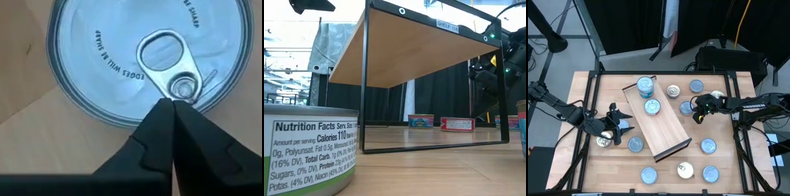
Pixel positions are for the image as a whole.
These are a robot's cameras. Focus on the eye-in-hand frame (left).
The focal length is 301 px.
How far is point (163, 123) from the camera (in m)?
0.08
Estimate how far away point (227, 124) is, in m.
0.13
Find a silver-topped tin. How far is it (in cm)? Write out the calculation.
Location: (150, 21)
Edge pixels: (47, 51), (250, 8)
Size in the image = √((250 - 47)² + (51 - 8)²) = 208 px
Actual size ≈ 9.0 cm
Depth = focal length · actual size / size in the image = 301 · 9.0 / 208 = 13.0 cm
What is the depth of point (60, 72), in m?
0.13
